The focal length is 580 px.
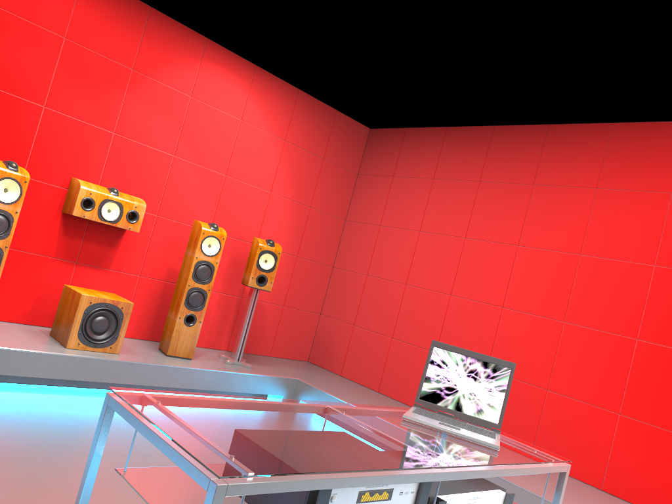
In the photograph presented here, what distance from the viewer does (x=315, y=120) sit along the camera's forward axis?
5583 millimetres

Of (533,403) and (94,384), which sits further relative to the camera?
(533,403)

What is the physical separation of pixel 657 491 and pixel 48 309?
166 inches

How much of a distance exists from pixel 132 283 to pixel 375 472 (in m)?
3.61

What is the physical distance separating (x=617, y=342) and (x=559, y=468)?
6.94ft

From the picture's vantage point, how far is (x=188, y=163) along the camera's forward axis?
15.6ft

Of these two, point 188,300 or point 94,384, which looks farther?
point 188,300

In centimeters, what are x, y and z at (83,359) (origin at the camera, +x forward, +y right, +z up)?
(362, -157, -67)

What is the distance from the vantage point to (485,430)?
7.11 ft

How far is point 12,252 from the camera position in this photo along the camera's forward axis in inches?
157

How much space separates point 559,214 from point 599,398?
1354mm

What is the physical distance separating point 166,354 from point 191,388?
0.35 meters

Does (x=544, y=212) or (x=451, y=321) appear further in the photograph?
(x=451, y=321)

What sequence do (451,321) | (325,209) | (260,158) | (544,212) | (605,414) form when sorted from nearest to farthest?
(605,414), (544,212), (451,321), (260,158), (325,209)

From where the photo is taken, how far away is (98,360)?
3.68 meters

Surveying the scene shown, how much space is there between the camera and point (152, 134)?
4529 mm

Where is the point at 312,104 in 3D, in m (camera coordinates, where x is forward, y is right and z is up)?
(5.53, -0.23, 1.40)

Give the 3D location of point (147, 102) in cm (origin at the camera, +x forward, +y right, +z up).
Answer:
(447, -144, 115)

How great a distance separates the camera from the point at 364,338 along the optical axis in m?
5.48

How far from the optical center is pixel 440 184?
525 centimetres

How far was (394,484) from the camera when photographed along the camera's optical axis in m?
1.52

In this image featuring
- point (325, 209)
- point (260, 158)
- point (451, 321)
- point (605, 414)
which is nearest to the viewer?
point (605, 414)

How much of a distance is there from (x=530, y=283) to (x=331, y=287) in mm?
2159
